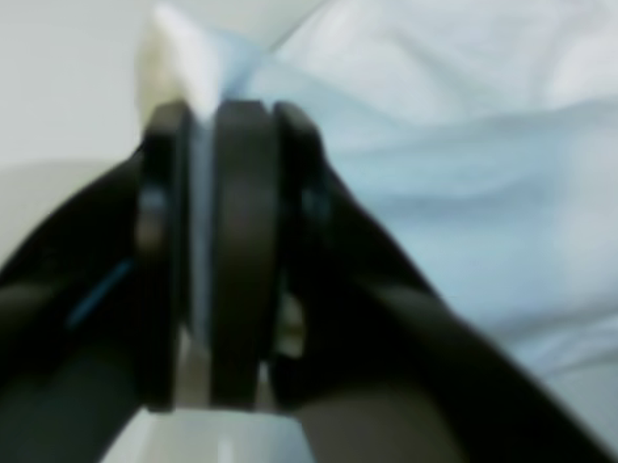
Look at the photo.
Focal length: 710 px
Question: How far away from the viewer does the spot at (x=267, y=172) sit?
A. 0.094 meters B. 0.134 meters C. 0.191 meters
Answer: A

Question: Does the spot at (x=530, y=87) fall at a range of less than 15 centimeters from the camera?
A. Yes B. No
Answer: B

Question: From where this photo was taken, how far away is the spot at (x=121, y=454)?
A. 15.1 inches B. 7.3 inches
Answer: B

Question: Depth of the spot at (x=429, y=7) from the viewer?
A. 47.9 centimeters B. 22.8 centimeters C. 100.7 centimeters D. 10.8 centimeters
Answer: B

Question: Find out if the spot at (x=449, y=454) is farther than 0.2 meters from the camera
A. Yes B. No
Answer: B

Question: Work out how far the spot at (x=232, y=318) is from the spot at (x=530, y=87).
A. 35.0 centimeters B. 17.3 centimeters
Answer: B

